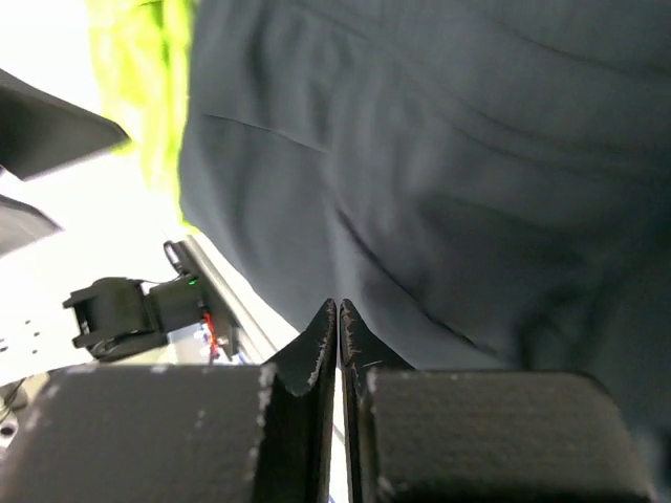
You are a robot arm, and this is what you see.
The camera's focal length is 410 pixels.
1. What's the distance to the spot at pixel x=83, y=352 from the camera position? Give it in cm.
About 44.2 centimeters.
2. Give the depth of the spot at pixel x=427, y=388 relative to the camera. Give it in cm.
About 3.3 centimeters.
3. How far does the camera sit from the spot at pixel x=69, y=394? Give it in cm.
About 3.3 centimeters.
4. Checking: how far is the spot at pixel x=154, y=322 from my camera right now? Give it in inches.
About 19.5 inches.
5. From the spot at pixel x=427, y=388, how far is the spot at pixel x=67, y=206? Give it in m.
About 0.790 meters.
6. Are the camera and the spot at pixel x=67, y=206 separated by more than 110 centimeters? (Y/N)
N.
